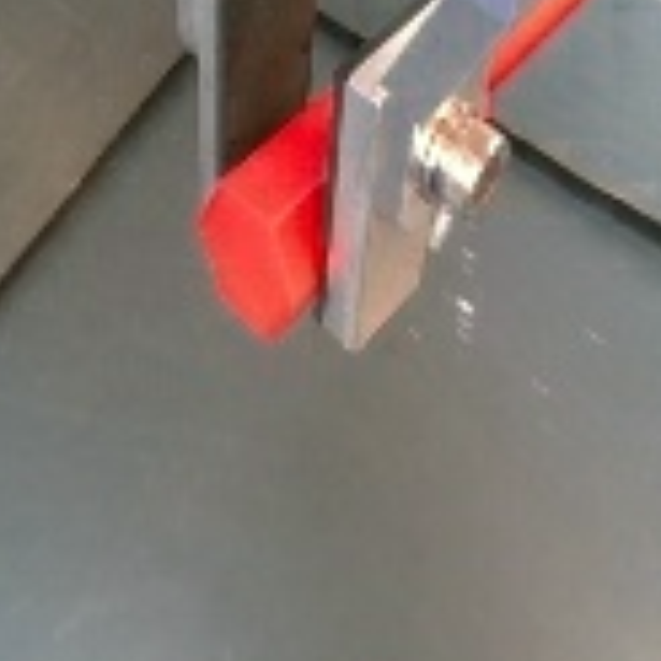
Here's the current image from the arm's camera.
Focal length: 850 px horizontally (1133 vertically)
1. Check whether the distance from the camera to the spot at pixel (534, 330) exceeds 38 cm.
No.
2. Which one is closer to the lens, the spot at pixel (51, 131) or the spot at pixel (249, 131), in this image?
The spot at pixel (249, 131).
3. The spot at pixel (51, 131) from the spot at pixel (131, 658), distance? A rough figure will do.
15 cm.
